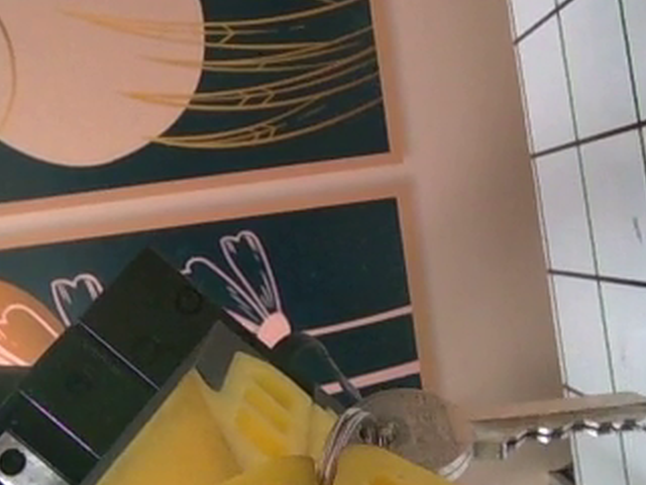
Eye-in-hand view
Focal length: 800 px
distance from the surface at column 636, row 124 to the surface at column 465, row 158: 10.7 inches
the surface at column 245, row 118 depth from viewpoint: 29.6 inches
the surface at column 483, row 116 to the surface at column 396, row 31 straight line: 4.5 inches
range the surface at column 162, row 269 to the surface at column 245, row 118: 22.9 inches
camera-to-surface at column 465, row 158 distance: 29.8 inches
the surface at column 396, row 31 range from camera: 29.7 inches
